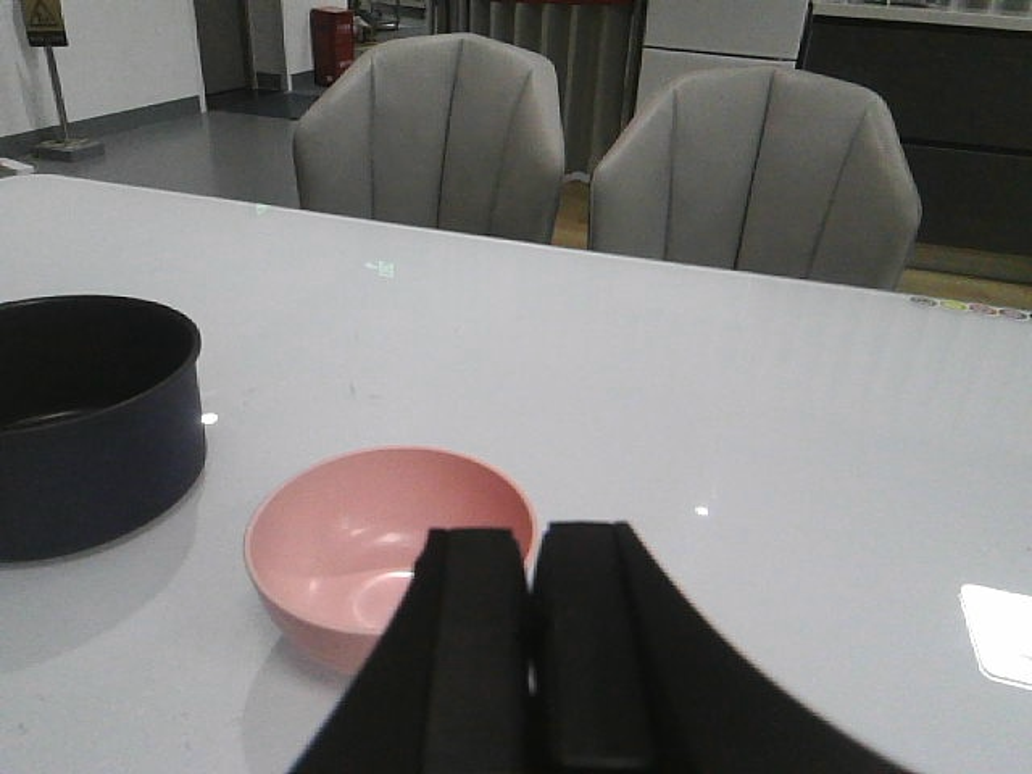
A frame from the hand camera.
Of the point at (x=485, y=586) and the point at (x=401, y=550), the point at (x=485, y=586) is higher.
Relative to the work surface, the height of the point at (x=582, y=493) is 0.000 metres.
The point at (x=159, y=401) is 0.079 metres above the work surface.
